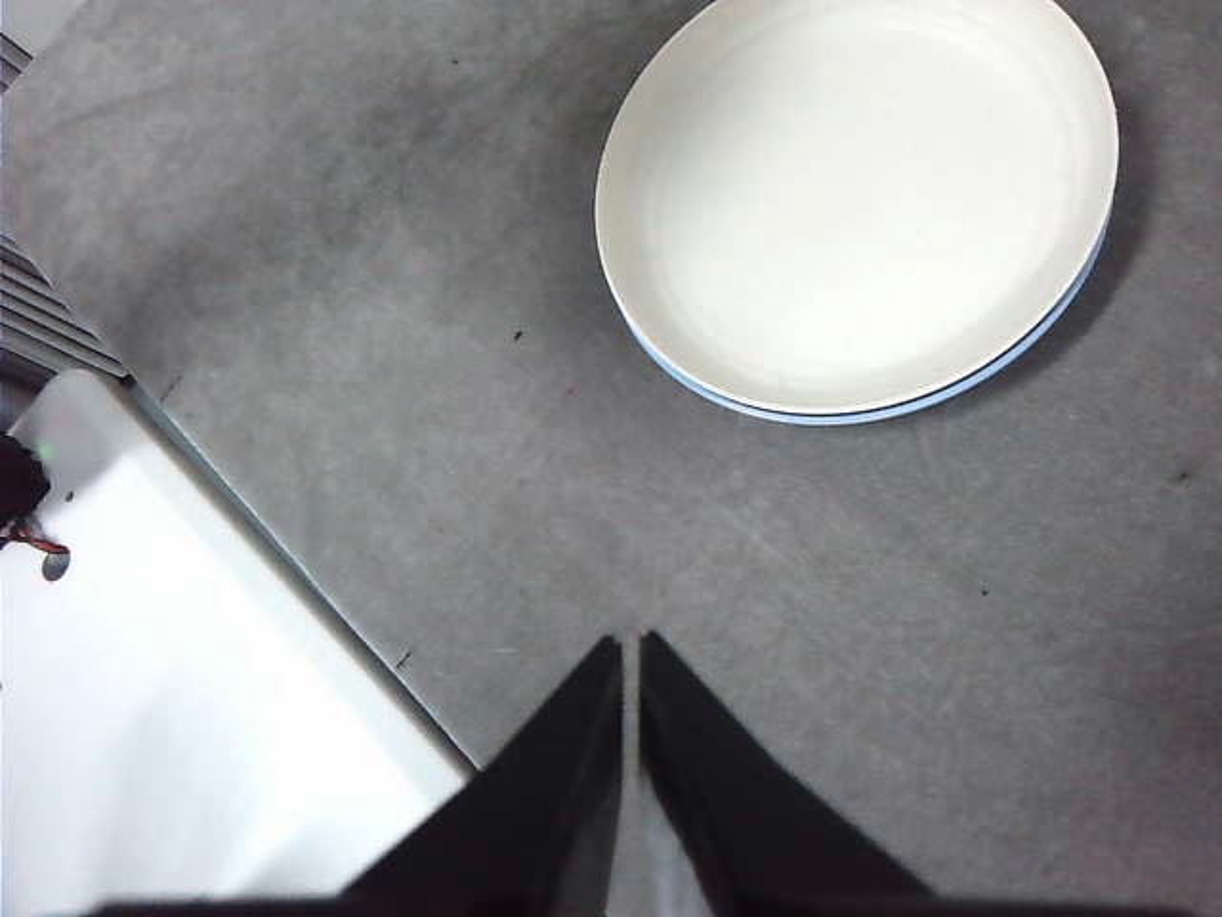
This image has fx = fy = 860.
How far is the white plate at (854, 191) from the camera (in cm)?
33.3
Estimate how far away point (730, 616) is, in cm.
33.7
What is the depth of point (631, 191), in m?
0.387
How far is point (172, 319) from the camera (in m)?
0.492
